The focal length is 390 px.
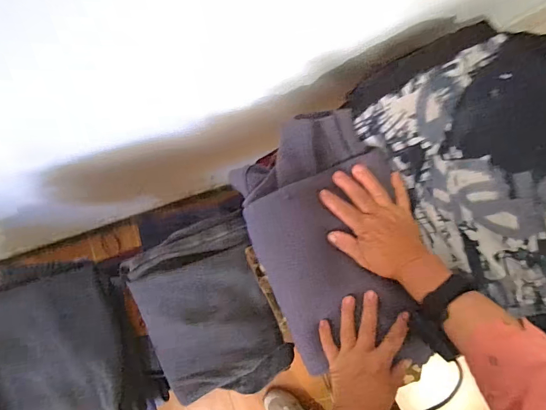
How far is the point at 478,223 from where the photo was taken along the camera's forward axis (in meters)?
0.461

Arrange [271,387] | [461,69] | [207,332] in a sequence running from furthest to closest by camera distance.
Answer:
[271,387], [207,332], [461,69]

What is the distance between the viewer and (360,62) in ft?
2.039

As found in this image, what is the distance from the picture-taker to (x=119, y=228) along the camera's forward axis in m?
1.231

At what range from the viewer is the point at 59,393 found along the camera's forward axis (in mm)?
562

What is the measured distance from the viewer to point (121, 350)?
581 millimetres

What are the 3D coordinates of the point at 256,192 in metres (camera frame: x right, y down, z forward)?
(-0.022, -0.016, 0.540)

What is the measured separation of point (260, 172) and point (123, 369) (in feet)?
1.164

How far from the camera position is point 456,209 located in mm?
471

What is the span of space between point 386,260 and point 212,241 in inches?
10.01

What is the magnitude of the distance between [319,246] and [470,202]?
0.200 meters

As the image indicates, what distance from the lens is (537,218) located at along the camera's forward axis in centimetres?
42.7

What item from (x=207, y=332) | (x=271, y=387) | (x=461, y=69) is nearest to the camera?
(x=461, y=69)

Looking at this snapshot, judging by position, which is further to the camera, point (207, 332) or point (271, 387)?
point (271, 387)

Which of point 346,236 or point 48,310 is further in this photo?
point 48,310

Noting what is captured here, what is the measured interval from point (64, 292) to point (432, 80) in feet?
1.971

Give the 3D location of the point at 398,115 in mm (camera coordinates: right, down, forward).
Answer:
(162, -115, 497)

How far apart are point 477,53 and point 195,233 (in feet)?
1.467

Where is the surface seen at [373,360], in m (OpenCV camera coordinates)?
(0.129, 0.199, 0.475)

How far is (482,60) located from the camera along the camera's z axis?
47.4 cm

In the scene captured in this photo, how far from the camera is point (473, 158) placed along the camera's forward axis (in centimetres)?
45.0

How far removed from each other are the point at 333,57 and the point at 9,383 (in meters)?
0.676

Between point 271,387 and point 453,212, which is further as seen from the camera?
point 271,387
